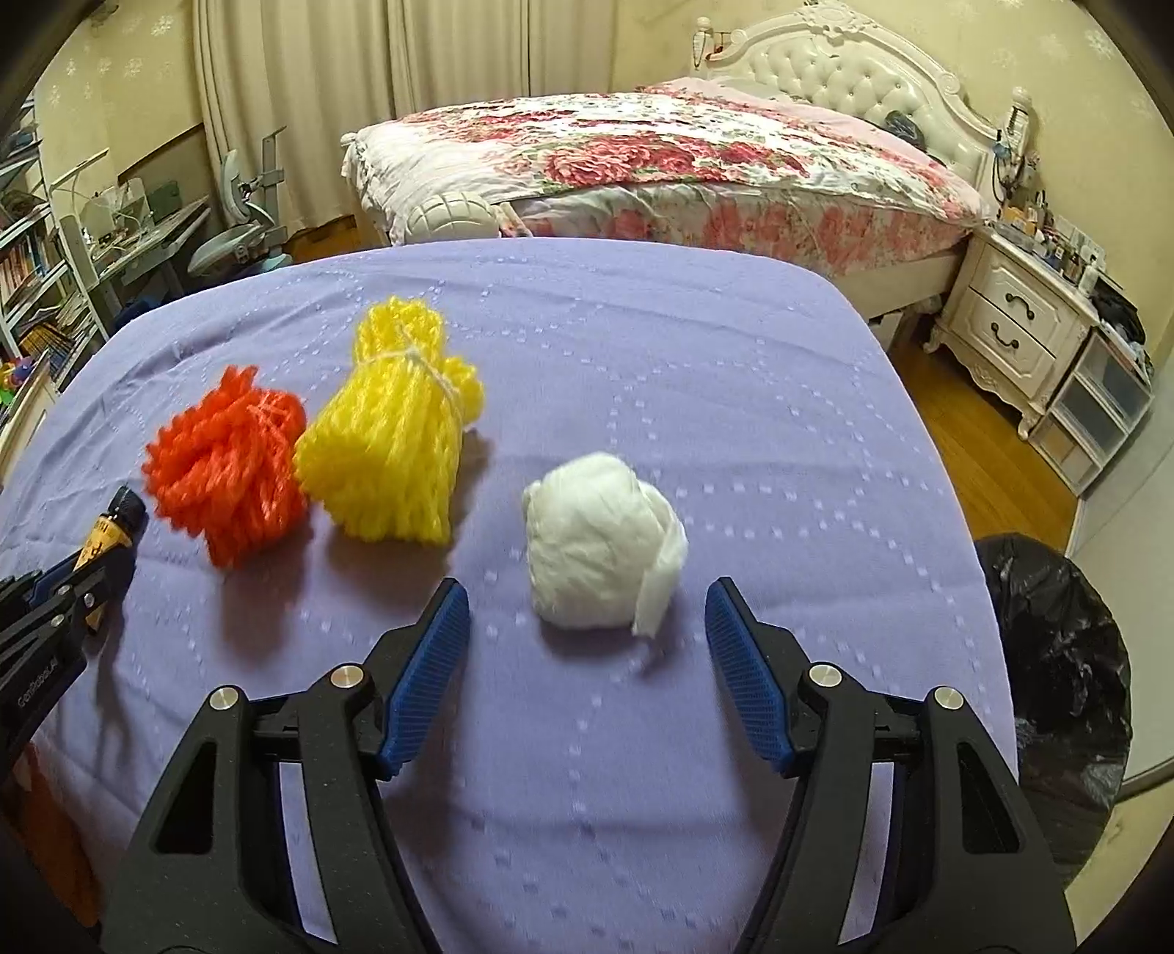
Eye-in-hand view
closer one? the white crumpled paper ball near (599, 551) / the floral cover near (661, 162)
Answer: The white crumpled paper ball is closest.
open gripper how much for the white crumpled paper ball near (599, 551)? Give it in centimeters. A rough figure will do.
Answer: About 4 centimeters across.
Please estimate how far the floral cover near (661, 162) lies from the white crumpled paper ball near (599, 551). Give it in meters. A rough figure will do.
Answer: I get 0.57 meters.
